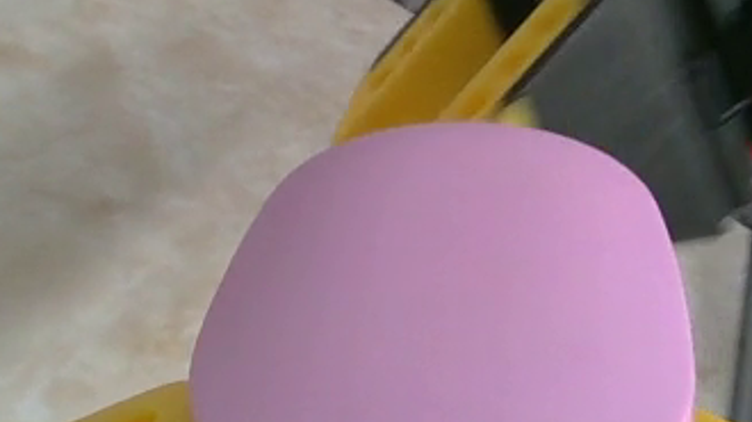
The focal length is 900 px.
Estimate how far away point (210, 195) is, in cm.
51.1
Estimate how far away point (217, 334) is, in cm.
7.1
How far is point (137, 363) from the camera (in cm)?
40.5
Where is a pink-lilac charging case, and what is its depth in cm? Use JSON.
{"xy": [445, 372], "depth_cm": 6.6}
